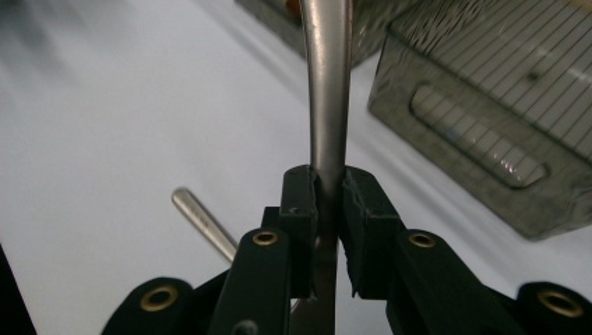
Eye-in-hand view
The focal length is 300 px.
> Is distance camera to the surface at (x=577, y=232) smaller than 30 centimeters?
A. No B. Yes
B. Yes
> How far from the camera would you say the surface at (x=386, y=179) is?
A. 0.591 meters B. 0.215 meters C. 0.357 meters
B. 0.215 meters
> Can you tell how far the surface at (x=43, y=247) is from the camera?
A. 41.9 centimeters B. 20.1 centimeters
B. 20.1 centimeters
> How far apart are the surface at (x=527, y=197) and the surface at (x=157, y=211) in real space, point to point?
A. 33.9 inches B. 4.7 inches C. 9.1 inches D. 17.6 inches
C. 9.1 inches
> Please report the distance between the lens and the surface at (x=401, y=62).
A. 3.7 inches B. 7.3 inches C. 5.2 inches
B. 7.3 inches
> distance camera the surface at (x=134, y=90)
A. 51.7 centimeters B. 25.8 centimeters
B. 25.8 centimeters
